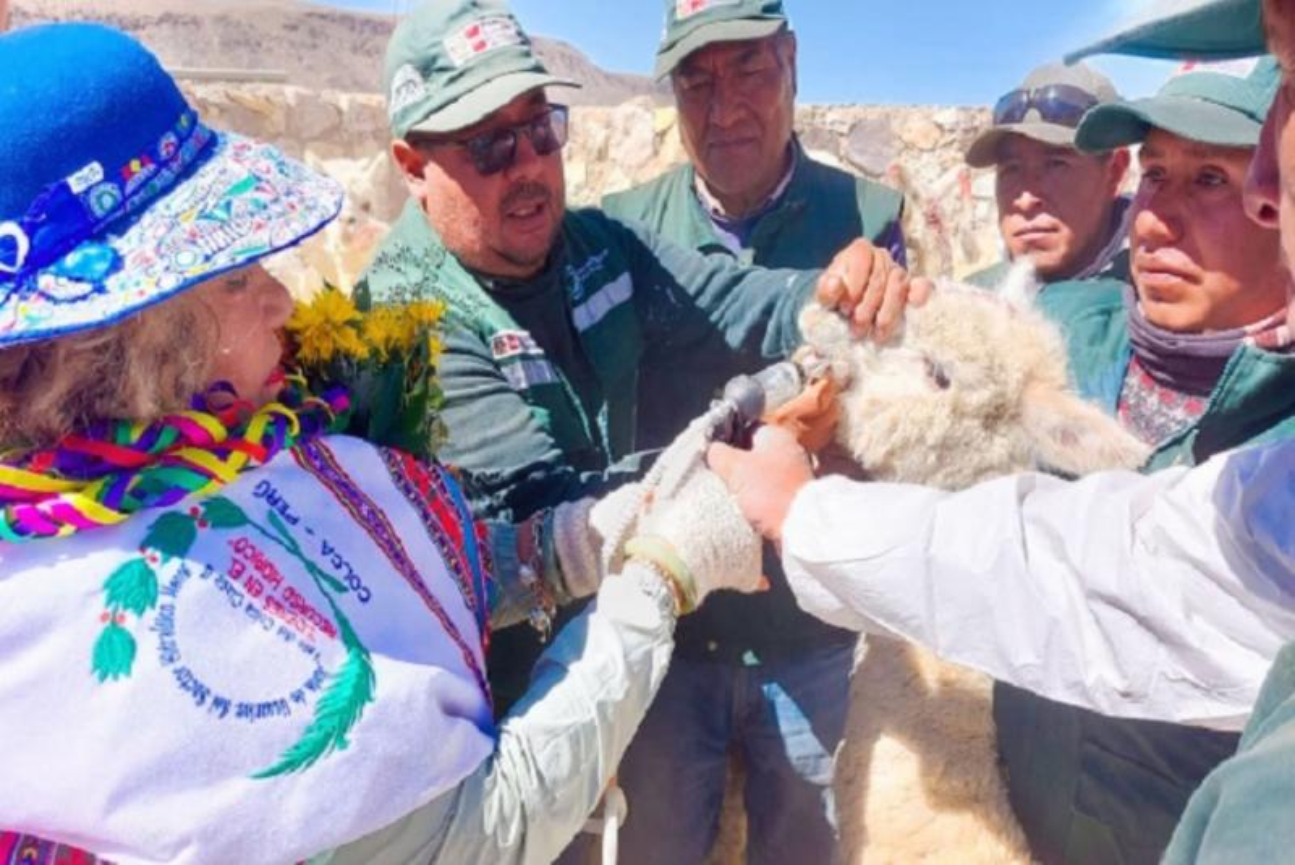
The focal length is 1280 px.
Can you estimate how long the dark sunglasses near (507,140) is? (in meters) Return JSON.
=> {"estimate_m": 0.17}
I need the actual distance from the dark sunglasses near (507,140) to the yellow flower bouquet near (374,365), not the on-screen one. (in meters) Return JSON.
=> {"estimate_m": 0.36}
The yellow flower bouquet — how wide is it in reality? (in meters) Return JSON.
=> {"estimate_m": 0.18}
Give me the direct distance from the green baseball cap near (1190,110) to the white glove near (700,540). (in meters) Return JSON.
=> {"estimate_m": 0.70}
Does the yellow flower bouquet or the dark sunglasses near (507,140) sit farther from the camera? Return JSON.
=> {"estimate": "dark sunglasses"}
